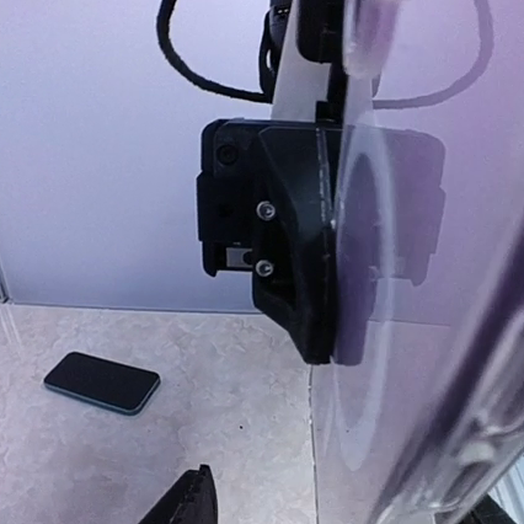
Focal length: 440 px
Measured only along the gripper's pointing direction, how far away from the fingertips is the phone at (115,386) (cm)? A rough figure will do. 30cm along the approach axis.
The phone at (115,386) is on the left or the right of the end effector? Left, that's it.
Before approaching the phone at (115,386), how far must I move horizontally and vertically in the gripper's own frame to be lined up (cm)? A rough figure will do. Shift 24cm left and 24cm down.
